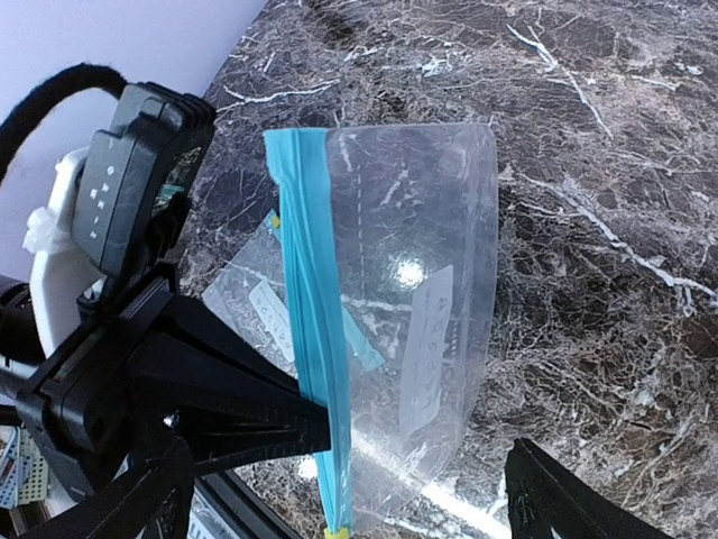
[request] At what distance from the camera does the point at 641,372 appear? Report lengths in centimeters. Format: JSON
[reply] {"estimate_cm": 20.1}
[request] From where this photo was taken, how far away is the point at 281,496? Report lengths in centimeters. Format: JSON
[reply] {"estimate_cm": 30.7}
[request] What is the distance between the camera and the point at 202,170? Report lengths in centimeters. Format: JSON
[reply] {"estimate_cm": 49.6}
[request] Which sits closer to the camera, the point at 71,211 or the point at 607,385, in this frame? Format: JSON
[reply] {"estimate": "point at 71,211"}
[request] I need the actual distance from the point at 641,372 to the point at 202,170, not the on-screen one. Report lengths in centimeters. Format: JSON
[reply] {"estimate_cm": 53.9}
